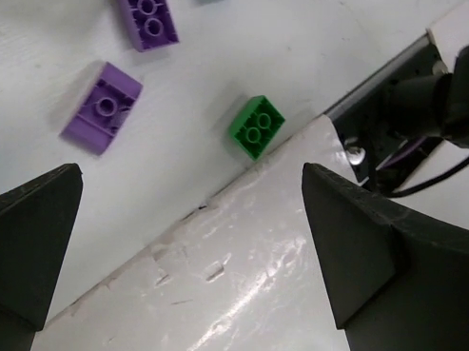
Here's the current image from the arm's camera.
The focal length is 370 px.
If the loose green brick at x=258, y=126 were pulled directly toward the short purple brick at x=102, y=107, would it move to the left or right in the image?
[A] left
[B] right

[A]

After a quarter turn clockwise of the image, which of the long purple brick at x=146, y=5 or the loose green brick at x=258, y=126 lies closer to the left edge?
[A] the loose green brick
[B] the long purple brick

[A]

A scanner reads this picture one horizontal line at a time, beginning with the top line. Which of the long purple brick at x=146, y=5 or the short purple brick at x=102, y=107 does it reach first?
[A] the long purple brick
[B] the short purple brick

[A]

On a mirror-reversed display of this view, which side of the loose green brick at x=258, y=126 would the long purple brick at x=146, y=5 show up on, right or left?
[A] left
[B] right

[B]

